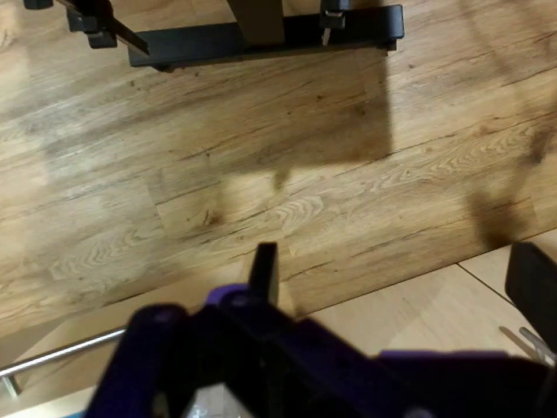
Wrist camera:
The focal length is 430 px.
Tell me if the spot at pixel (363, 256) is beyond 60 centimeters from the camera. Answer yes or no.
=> Yes
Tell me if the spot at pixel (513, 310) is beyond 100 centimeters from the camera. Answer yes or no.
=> No
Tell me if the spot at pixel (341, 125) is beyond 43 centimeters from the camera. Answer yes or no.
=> Yes
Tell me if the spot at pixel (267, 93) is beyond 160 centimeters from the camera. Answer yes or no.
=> No
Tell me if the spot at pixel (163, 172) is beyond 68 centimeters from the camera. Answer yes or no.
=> Yes
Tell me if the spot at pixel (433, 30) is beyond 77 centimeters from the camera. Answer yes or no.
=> Yes
